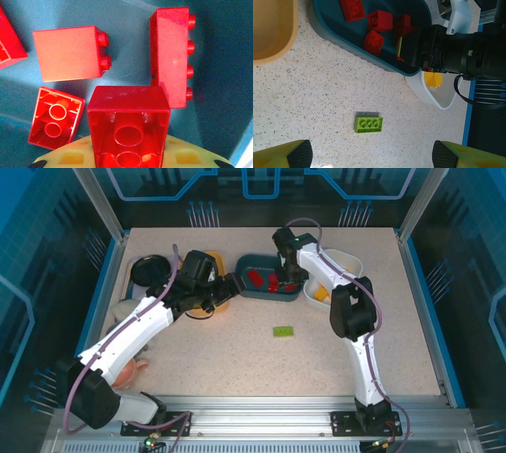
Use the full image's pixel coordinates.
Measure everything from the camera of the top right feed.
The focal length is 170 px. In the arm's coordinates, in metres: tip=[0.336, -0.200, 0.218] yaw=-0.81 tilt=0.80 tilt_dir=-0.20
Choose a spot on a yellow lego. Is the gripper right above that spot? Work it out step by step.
Yellow lego: pixel (433, 79)
Spot straight below the gripper: (287, 105)
Offset right in the picture ≈ 0.349 m
Offset up in the picture ≈ 0.040 m
Picture right, in the arm's axes = (cos(yaw), sin(yaw)) = (cos(-0.81), sin(-0.81)) = (0.689, -0.724)
Picture up, in the arm's axes = (-sin(yaw), cos(yaw)) = (0.724, 0.689)
Move = offset right × picture right + offset up × picture up = 0.349 × (0.689, -0.724) + 0.040 × (0.724, 0.689) = (0.269, -0.225) m
Goal = tip + move = (0.336, -0.200) + (0.269, -0.225) = (0.605, -0.425) m
Length of the move = √(0.269² + (-0.225)²) = 0.351 m
Lined up (within 0.02 m)? 0.351 ≥ 0.02, so no
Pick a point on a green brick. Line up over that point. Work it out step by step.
Green brick: pixel (368, 124)
Spot straight below the gripper: (287, 105)
Offset right in the picture ≈ 0.151 m
Offset up in the picture ≈ -0.052 m
Picture right, in the arm's axes = (cos(yaw), sin(yaw)) = (cos(-0.81), sin(-0.81)) = (0.689, -0.724)
Picture up, in the arm's axes = (-sin(yaw), cos(yaw)) = (0.724, 0.689)
Move = offset right × picture right + offset up × picture up = 0.151 × (0.689, -0.724) + (-0.052) × (0.724, 0.689) = (0.066, -0.145) m
Goal = tip + move = (0.336, -0.200) + (0.066, -0.145) = (0.402, -0.345) m
Length of the move = √(0.066² + (-0.145)²) = 0.159 m
Already lined up (within 0.02 m)? 0.159 ≥ 0.02, so no
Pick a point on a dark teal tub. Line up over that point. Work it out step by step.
Dark teal tub: pixel (414, 6)
Spot straight below the gripper: (287, 105)
Offset right in the picture ≈ 0.239 m
Offset up in the picture ≈ 0.196 m
Picture right, in the arm's axes = (cos(yaw), sin(yaw)) = (cos(-0.81), sin(-0.81)) = (0.689, -0.724)
Picture up, in the arm's axes = (-sin(yaw), cos(yaw)) = (0.724, 0.689)
Move = offset right × picture right + offset up × picture up = 0.239 × (0.689, -0.724) + 0.196 × (0.724, 0.689) = (0.307, -0.038) m
Goal = tip + move = (0.336, -0.200) + (0.307, -0.038) = (0.643, -0.238) m
Length of the move = √(0.307² + (-0.038)²) = 0.309 m
Already lined up (within 0.02 m)? 0.309 ≥ 0.02, so no
